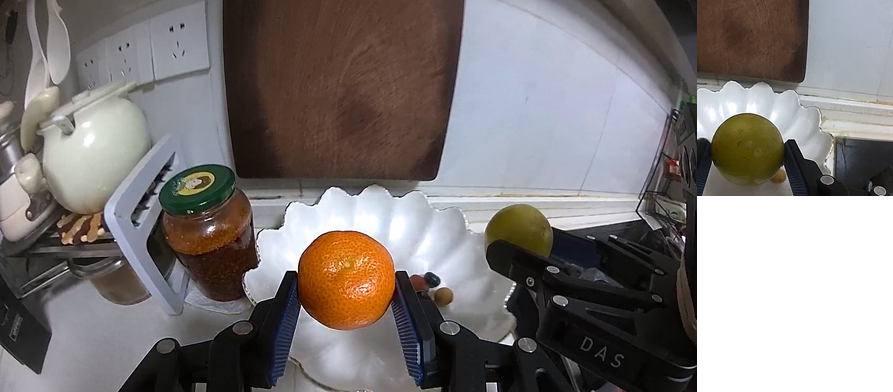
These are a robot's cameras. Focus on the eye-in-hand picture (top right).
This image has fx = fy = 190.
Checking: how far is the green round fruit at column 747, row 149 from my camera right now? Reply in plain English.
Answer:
The depth of the green round fruit at column 747, row 149 is 9.8 cm.
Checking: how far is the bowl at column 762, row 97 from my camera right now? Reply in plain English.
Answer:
The depth of the bowl at column 762, row 97 is 35.8 cm.
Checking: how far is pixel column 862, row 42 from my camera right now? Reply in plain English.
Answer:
The depth of pixel column 862, row 42 is 30.0 cm.
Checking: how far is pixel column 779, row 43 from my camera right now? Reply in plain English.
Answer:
The depth of pixel column 779, row 43 is 28.2 cm.
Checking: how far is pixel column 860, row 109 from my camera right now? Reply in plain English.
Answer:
The depth of pixel column 860, row 109 is 36.7 cm.
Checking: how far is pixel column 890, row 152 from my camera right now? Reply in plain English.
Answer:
The depth of pixel column 890, row 152 is 31.8 cm.
